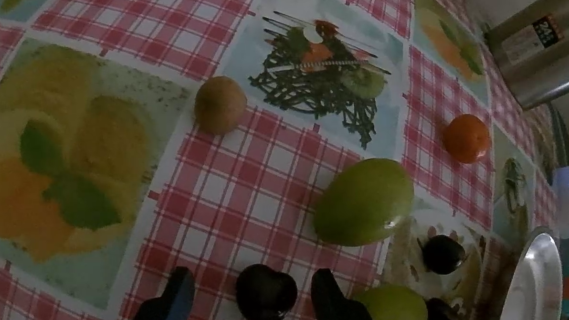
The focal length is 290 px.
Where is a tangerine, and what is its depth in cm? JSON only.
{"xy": [466, 137], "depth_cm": 16.1}
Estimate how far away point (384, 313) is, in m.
0.113
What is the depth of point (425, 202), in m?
0.168
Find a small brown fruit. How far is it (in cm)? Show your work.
Position in the image: (219, 102)
Opposite edges: (205, 132), (232, 79)
Size in pixels = √((232 - 205)² + (132 - 79)²) = 59 px
Real size ≈ 2.7 cm
Distance from the camera = focal length × real size / size in pixels = 290 × 2.7 / 59 = 13.3 cm
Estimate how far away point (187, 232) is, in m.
0.129
